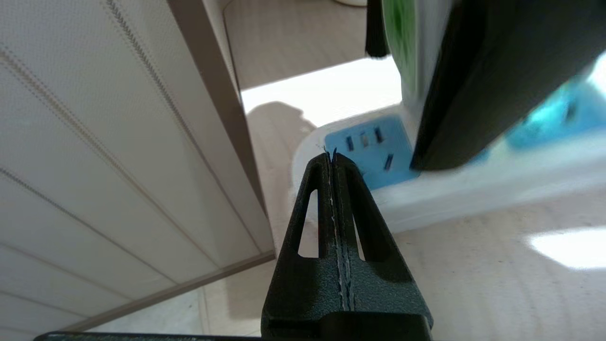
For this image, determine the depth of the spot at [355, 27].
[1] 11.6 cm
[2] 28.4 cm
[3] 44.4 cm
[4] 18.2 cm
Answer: 2
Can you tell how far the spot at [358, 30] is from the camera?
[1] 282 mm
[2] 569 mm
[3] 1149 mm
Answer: 1
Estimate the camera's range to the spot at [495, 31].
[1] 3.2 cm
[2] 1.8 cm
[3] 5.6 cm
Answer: 3
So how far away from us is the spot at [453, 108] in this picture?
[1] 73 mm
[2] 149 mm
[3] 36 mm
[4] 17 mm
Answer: 1
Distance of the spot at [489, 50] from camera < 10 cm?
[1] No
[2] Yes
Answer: 2
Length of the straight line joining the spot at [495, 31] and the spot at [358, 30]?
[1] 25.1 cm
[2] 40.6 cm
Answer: 1
